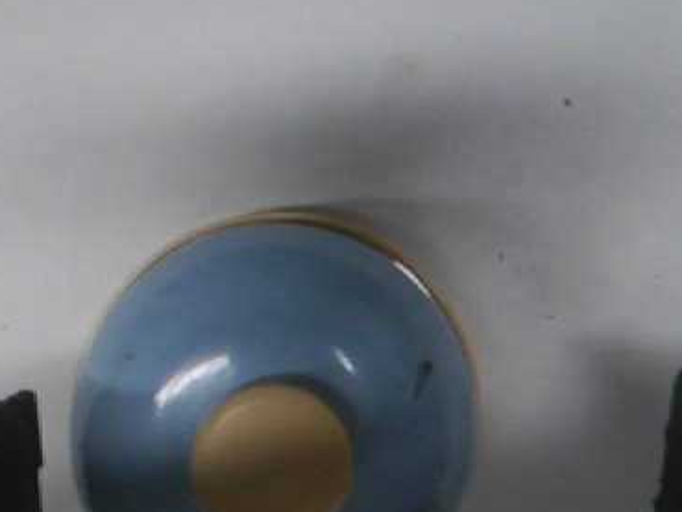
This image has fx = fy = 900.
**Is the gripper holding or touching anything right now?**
No, the gripper does not appear to be holding or touching anything.

**Guess how far the surface at (x=535, y=211) is from the lens.**
about 15.7 cm

**How big is the depth gap between the surface at (x=322, y=109) and the spot at (x=274, y=468)?**
about 4.4 cm

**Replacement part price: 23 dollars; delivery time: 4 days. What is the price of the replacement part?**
The replacement part costs 23 dollars.

**quick check: the surface at (x=509, y=104) or the surface at (x=315, y=368) closer to cam?**
the surface at (x=315, y=368)

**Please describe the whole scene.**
A glossy, round blue object with a tan knob and a tan rim sits on a pale, plain surface. The surface has a few small dark specks and soft shadows, and dark parts of the gripper show at the lower left and right edges.

**Depth-wise, the surface at (x=590, y=50) or the surface at (x=119, y=438): which comes first?**
the surface at (x=119, y=438)

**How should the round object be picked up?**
Gently, by its raised centre knob.

